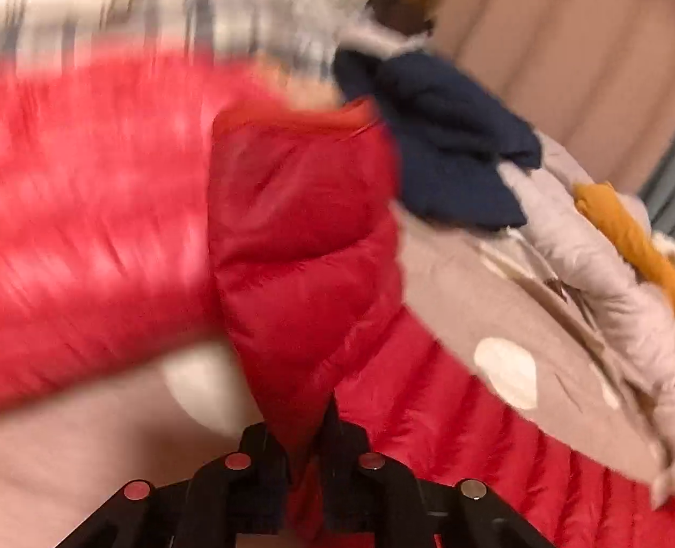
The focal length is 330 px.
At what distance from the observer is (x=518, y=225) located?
359 mm

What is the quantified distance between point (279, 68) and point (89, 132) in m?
0.468

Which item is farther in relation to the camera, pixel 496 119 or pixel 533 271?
pixel 496 119

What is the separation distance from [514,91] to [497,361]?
117.1 cm

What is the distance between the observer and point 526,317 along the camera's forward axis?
27.7cm

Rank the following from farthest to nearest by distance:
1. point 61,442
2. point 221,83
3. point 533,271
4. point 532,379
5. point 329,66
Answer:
point 329,66
point 533,271
point 532,379
point 221,83
point 61,442

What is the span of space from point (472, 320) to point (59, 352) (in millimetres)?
259

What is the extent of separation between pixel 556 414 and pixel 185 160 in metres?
0.304

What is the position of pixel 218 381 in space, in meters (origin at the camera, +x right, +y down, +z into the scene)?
(-0.056, 0.051, 0.145)

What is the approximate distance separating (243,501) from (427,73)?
0.471 metres

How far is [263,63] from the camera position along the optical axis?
456 millimetres

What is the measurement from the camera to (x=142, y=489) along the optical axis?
0.180ft

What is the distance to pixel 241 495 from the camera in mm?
64

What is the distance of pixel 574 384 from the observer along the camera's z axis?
0.785 feet

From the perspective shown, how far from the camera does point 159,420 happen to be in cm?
12.0

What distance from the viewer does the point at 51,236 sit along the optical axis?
88mm

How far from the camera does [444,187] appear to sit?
0.324 m

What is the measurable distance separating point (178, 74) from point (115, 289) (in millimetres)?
146

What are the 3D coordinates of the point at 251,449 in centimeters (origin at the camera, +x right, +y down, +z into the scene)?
(-2.3, 4.8, 7.9)

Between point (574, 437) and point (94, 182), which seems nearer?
point (94, 182)

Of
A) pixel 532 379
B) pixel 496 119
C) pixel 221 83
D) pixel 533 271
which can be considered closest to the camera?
pixel 221 83

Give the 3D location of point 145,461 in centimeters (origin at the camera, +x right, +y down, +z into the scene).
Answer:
(-8.0, 7.7, 10.5)
